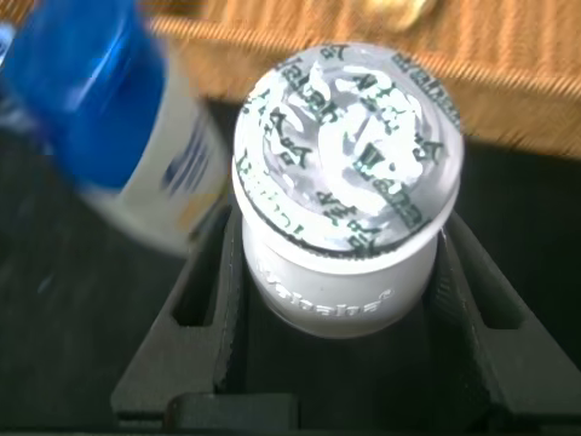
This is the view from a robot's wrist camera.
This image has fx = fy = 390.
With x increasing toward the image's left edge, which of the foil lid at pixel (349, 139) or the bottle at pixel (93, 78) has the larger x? the bottle
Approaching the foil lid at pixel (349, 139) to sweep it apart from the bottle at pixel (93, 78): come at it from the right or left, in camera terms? left
